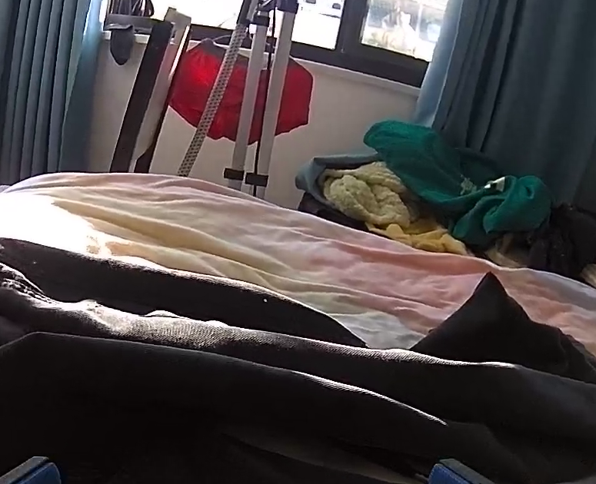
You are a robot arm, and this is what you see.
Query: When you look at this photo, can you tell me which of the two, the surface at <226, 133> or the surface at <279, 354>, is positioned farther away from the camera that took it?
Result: From the camera's viewpoint, the farther of the surface at <226, 133> and the surface at <279, 354> is the surface at <226, 133>.
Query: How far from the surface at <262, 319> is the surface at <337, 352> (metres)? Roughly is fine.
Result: The distance separating the surface at <337, 352> and the surface at <262, 319> is roughly 0.1 m.
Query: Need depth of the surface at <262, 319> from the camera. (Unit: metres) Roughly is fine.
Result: Measured from the camera, the surface at <262, 319> is 0.4 m away.
